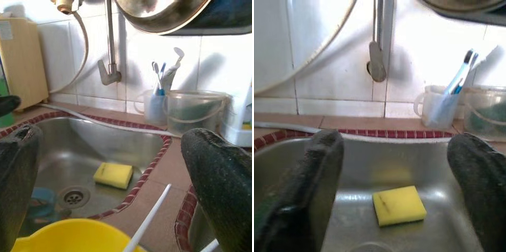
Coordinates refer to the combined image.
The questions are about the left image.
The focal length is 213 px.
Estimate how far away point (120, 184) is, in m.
0.549
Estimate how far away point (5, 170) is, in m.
0.063
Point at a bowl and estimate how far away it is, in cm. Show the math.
Pixel: (76, 237)
Opposite edges: (30, 235), (127, 235)
Apparent span = 127 - 30 = 97 px
Actual span ≈ 8.1 cm
Distance from the camera = focal length · actual span / apparent span = 213 · 8.1 / 97 = 17.8 cm
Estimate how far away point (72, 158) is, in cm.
69.0
